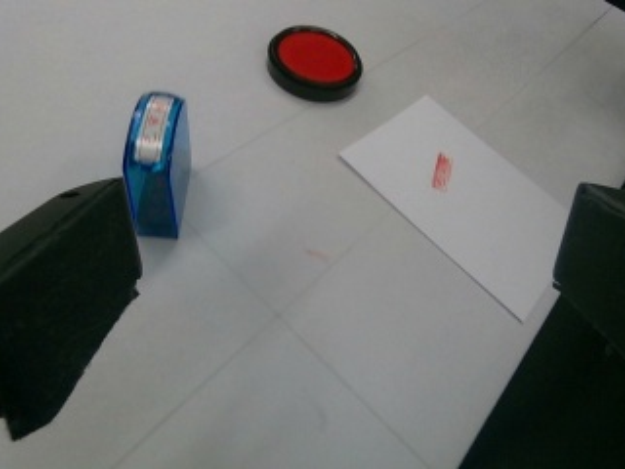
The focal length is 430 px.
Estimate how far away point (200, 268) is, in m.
0.212
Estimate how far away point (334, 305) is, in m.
0.218
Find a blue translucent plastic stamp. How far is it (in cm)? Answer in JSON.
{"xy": [159, 159], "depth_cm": 17.6}
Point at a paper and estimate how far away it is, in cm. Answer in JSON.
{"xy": [477, 208], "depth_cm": 27.7}
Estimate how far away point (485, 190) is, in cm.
28.6
